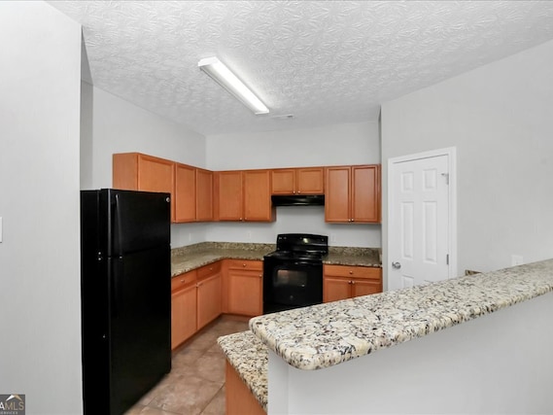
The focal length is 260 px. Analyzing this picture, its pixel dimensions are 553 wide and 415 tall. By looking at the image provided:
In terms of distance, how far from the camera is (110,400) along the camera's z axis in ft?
6.09

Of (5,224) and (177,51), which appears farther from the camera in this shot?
(177,51)

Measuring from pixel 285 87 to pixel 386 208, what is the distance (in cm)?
171

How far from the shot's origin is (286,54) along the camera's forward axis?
2022mm

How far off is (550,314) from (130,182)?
3.25 meters

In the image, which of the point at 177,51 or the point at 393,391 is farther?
the point at 177,51

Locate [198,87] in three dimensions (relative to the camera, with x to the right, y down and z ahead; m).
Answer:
(-0.77, -1.19, 2.60)

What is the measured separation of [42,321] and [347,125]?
3818 mm

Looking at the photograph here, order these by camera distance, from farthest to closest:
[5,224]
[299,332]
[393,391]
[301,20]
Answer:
[301,20] > [5,224] > [393,391] > [299,332]

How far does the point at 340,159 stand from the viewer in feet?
12.8

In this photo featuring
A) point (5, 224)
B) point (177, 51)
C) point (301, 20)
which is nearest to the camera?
point (5, 224)

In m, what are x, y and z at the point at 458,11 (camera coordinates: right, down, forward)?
(1.07, -1.16, 1.57)

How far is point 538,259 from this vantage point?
5.97ft

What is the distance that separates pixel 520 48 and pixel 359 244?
260 cm

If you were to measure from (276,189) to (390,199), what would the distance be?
1609 mm

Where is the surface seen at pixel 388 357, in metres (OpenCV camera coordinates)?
(0.34, 0.46, 0.81)

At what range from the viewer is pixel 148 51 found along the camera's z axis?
6.46 feet

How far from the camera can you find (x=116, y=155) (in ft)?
8.91

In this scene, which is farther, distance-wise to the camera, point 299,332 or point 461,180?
point 461,180

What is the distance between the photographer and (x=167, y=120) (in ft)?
11.6

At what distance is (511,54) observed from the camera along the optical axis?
77.8 inches

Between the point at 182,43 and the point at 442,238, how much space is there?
268 centimetres

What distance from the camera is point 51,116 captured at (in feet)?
4.98
